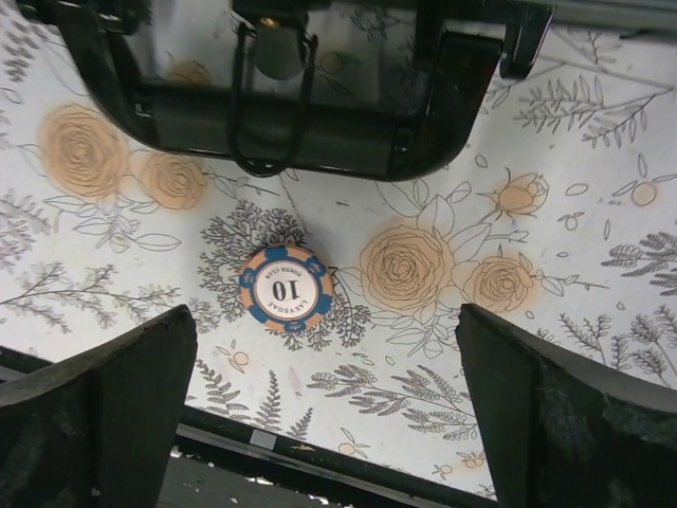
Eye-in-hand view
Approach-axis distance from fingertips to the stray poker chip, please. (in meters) 0.037
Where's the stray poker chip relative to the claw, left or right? left
